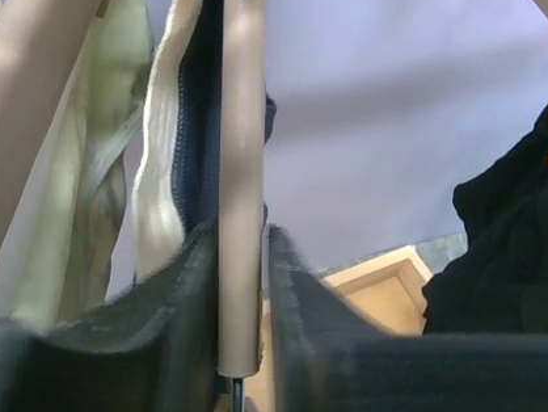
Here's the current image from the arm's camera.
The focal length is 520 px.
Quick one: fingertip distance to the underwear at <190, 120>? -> 3.7 cm
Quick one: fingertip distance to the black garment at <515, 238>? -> 35.0 cm
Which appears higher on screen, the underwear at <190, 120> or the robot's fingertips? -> the underwear at <190, 120>
